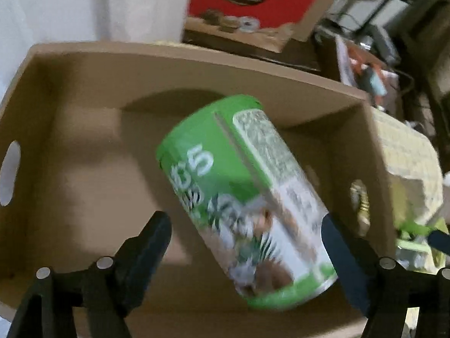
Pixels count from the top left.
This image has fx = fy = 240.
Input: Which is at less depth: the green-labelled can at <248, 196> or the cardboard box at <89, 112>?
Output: the green-labelled can
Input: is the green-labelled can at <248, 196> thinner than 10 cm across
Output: yes
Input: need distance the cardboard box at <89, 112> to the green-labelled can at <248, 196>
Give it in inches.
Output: 8.1 in
